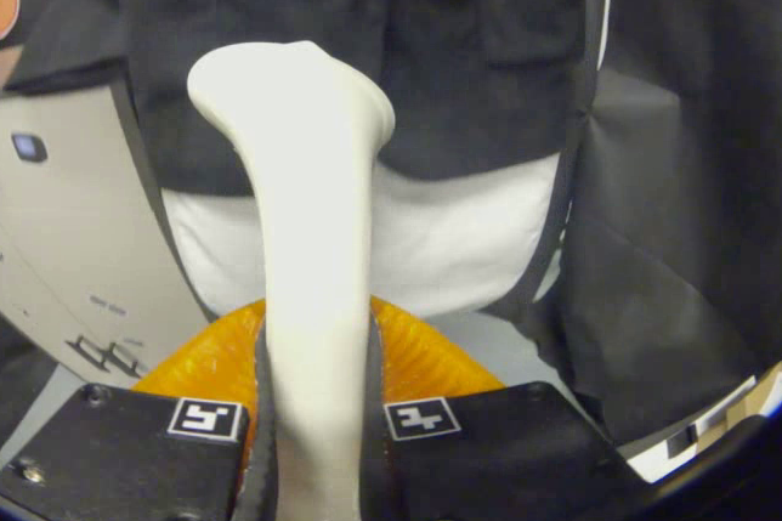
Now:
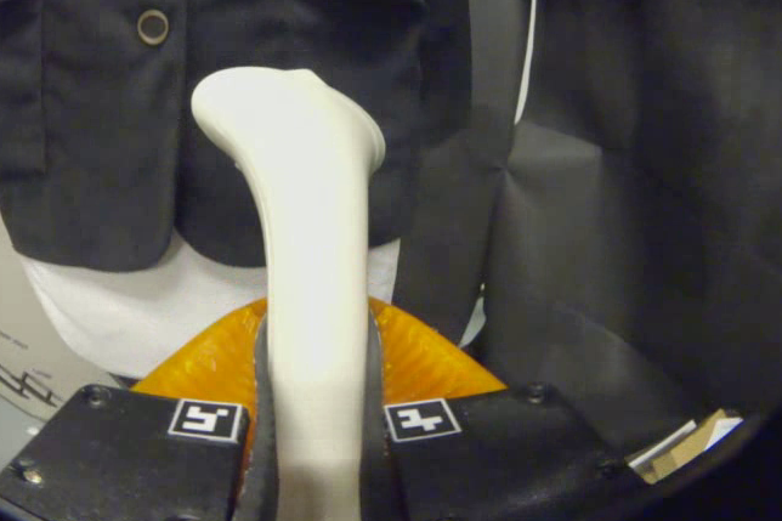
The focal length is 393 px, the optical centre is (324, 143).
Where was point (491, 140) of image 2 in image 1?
[583, 82]
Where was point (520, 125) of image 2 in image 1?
[601, 72]
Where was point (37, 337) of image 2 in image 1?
[138, 300]
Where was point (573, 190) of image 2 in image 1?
[654, 135]
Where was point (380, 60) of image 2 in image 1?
out of view
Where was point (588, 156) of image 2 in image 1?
[667, 103]
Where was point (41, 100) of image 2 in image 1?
[211, 10]
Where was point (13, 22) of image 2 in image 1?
out of view
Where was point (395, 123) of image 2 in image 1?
[559, 39]
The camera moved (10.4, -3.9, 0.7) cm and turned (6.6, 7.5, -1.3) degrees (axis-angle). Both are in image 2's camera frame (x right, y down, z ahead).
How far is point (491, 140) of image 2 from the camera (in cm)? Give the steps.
In image 1: (583, 82)
Lens distortion: too large to triangulate
Estimated depth: about 86.9 cm
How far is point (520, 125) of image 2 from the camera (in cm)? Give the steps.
In image 1: (601, 72)
Lens distortion: too large to triangulate
Estimated depth: about 84.8 cm
